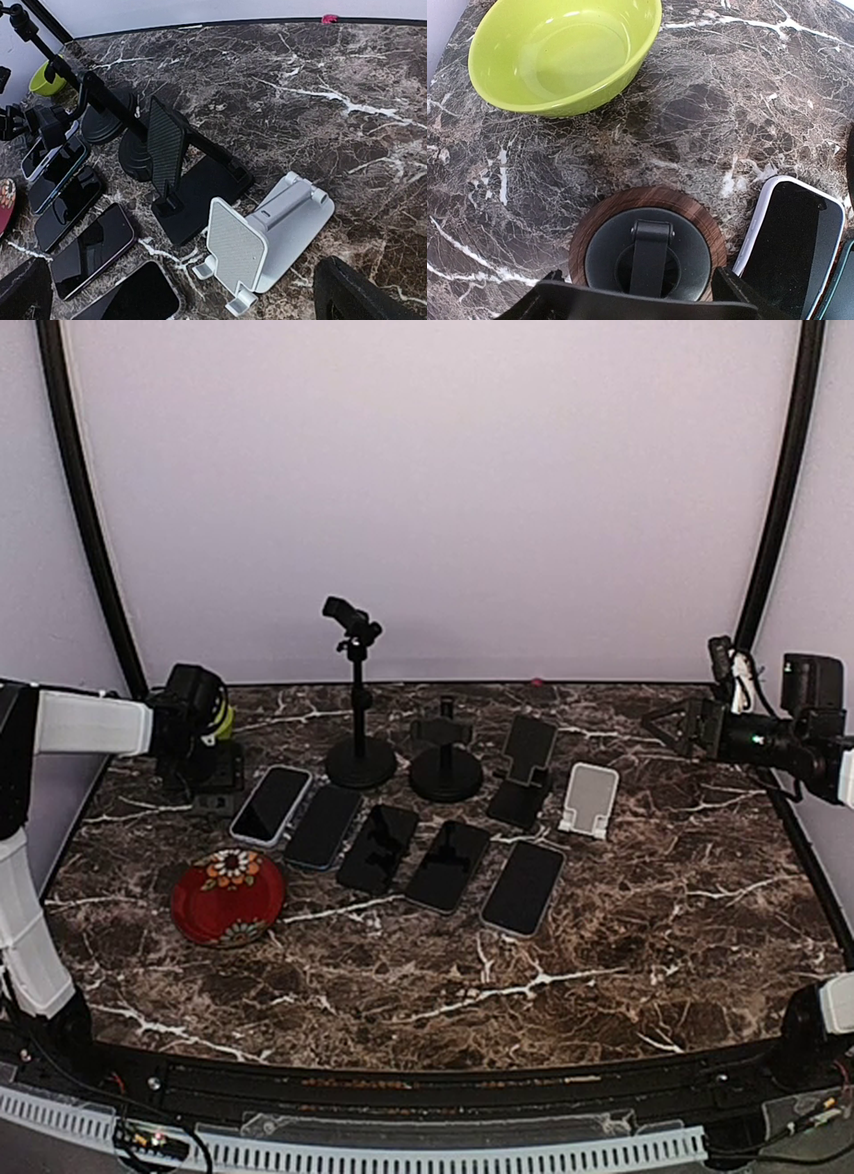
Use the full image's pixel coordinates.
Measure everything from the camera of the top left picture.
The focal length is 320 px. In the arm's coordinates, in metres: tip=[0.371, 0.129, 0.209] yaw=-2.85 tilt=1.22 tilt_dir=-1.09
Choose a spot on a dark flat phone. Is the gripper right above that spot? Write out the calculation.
Dark flat phone: pixel (94, 251)
Going straight down, the gripper lands at: (291, 316)
Offset right in the image ≈ -0.233 m
Offset up in the image ≈ 0.098 m
Image right, in the arm's axes = (cos(yaw), sin(yaw)) = (cos(-2.85), sin(-2.85)) = (-0.958, -0.287)
Image up, in the arm's axes = (-sin(yaw), cos(yaw)) = (0.287, -0.958)
Move = offset right × image right + offset up × image up = -0.233 × (-0.958, -0.287) + 0.098 × (0.287, -0.958) = (0.251, -0.027) m
Goal = tip + move = (0.371, 0.129) + (0.251, -0.027) = (0.622, 0.102) m
Length of the move = √(0.251² + (-0.027)²) = 0.252 m
Lined up (within 0.02 m)? 0.252 ≥ 0.02, so no
